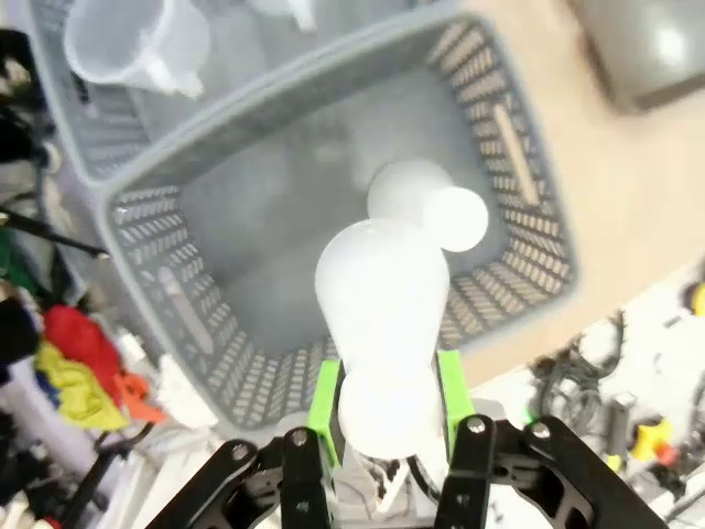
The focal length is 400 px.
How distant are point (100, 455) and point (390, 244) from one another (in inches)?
69.34

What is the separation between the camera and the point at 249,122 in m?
0.268

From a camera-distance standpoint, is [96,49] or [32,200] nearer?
[96,49]

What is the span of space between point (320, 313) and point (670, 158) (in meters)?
0.454

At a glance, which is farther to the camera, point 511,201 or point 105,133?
point 511,201

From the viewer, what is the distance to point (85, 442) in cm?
153.2

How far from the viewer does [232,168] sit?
359mm

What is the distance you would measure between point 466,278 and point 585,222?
6.09 inches

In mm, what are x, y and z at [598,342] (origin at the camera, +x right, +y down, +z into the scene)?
(409, 120, 577)

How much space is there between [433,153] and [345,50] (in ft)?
0.531

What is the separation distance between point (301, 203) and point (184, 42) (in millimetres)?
181

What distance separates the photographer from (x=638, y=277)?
1.325 ft

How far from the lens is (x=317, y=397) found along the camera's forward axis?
0.411 feet

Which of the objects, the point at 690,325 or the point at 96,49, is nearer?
the point at 96,49

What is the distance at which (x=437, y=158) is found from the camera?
360 mm

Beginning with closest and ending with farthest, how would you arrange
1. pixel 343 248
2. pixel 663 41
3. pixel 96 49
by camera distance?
pixel 343 248 → pixel 96 49 → pixel 663 41

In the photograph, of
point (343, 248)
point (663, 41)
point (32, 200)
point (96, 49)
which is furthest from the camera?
point (32, 200)

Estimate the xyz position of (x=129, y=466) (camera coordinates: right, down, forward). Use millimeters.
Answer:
(-1021, 887, 1456)

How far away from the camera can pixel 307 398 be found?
31.2 centimetres

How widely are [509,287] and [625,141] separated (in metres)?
0.233

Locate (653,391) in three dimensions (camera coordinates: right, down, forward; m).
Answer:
(0.601, 0.243, 0.618)

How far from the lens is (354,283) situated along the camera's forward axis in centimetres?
18.7

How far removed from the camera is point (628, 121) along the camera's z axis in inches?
13.84
